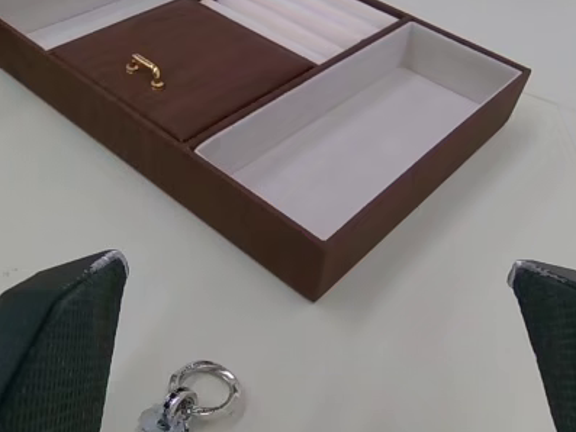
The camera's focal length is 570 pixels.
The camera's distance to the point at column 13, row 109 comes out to 9.7 inches.
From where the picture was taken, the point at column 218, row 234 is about 8.1 inches away.
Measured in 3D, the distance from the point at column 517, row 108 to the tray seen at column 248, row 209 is 6.7 inches.
